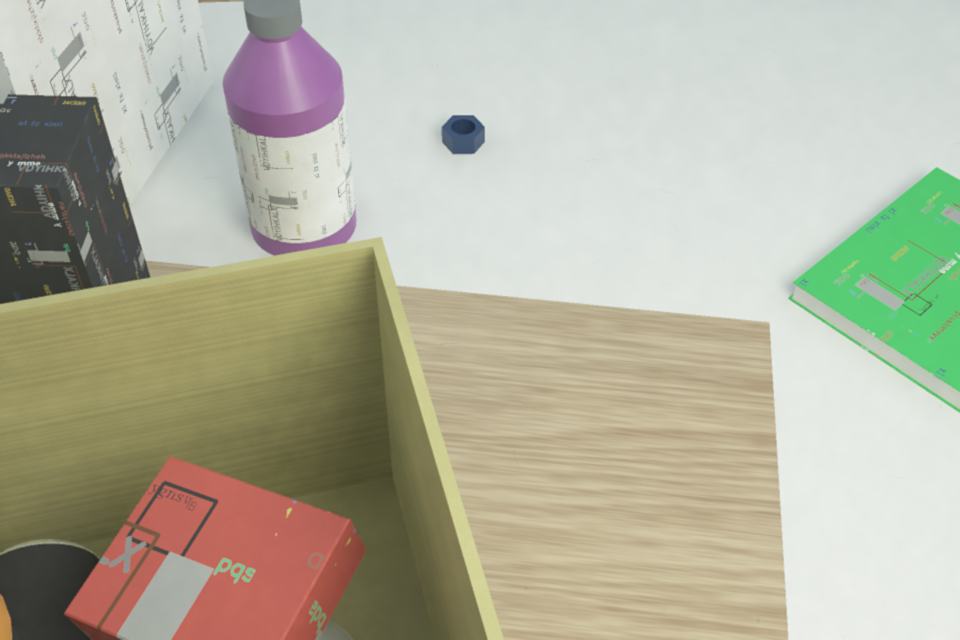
How far would I have to move to get from the spot at [255, 470] to the bottle at [290, 133] in a straight line?
Answer:
19.2 cm
camera to the bottle at [290, 133] distance pls
Answer:
62.7 cm
In this image, which is closer: the spot at [320, 389] or the spot at [185, 72]?
Answer:
the spot at [320, 389]
depth from camera for the nut at [463, 134]
Answer:
78.3 cm
What depth would a depth sensor at the camera report for the spot at [109, 88]?
Answer:
67.7 cm
Along the viewing direction, how far away is the spot at [255, 470]?
Answer:
55.4 cm
Please estimate how far the spot at [185, 72] lies from the nut at [463, 134].
Answer:
19.4 cm
